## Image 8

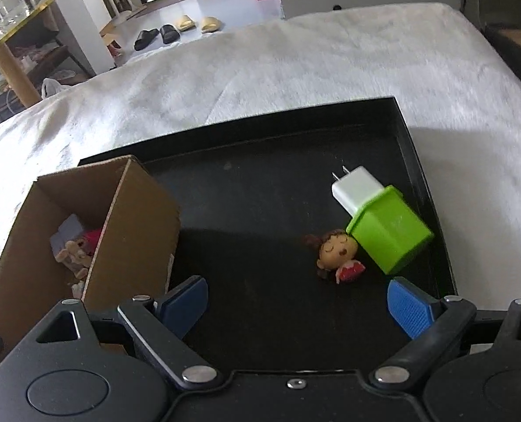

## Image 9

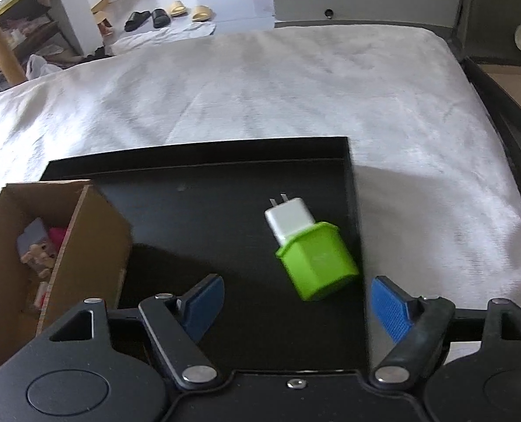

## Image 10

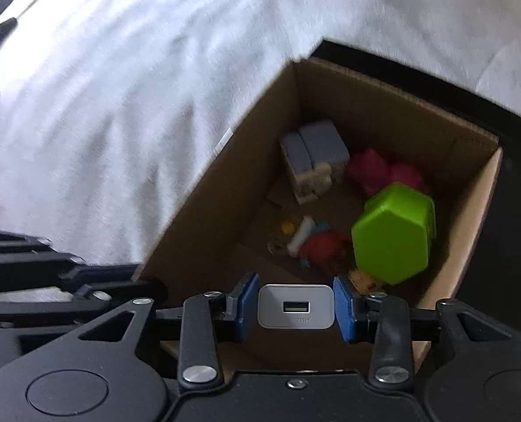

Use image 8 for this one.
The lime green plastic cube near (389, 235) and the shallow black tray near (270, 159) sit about 0.168 m from each other.
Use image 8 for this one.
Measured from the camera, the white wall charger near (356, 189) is 0.273 m away.
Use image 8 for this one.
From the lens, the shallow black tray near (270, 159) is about 0.344 m away.
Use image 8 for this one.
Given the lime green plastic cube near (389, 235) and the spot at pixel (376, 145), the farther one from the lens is the spot at pixel (376, 145).
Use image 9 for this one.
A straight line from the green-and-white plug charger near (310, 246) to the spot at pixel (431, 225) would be 0.135 m long.
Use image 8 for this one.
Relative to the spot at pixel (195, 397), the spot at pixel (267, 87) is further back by 0.391 m.
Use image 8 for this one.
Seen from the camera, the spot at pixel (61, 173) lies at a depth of 0.276 m.
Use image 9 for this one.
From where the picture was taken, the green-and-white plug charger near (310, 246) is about 0.255 m away.
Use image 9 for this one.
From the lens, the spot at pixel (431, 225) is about 0.292 m away.
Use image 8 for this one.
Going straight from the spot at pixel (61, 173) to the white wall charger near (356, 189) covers 0.279 m.
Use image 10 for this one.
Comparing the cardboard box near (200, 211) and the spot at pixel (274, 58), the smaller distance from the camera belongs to the cardboard box near (200, 211).
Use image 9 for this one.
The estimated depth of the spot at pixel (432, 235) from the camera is 0.285 m.
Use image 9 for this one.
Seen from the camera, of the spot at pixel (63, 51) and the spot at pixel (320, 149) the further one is the spot at pixel (63, 51).
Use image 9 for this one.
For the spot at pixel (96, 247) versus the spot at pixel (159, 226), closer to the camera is the spot at pixel (96, 247).
